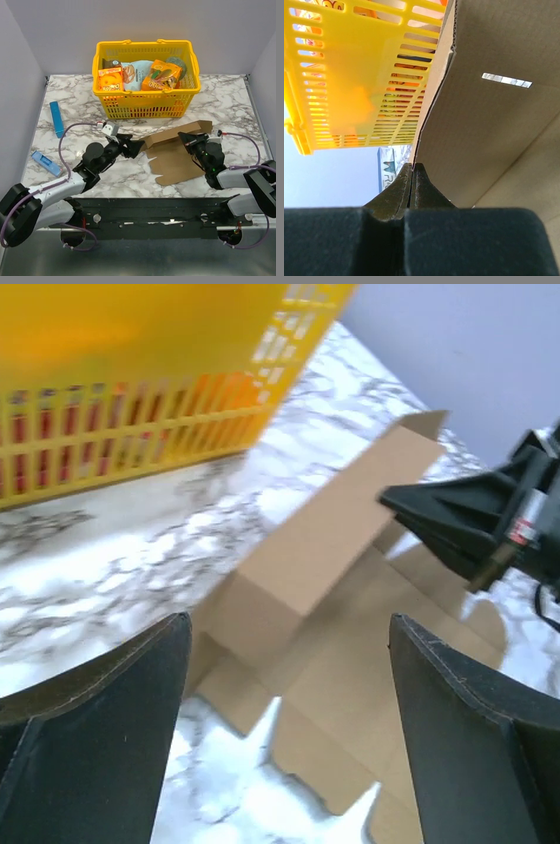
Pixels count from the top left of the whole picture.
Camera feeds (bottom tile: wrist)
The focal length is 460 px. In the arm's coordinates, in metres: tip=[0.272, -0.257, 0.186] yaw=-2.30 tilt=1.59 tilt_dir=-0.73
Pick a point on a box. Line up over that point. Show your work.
Box: pixel (317, 549)
Where the gripper would land: (179, 776)
Gap right in the image ~ 0.043 m
Gap up in the image ~ 0.106 m
Image right, in the arm's axes = (cos(yaw), sin(yaw)) = (cos(-2.30), sin(-2.30)) = (-0.666, -0.746)
Image up, in the arm's axes = (-sin(yaw), cos(yaw)) = (0.746, -0.666)
Move = gap right * image right + gap up * image up = 0.043 * (-0.666, -0.746) + 0.106 * (0.746, -0.666) = (0.050, -0.103) m
Target = tip + move = (0.272, -0.257) + (0.050, -0.103) = (0.322, -0.360) m
Distance to move = sqrt(0.050**2 + (-0.103)**2) = 0.114 m
Lined up already (within 0.02 m)? 0.114 >= 0.02, so no
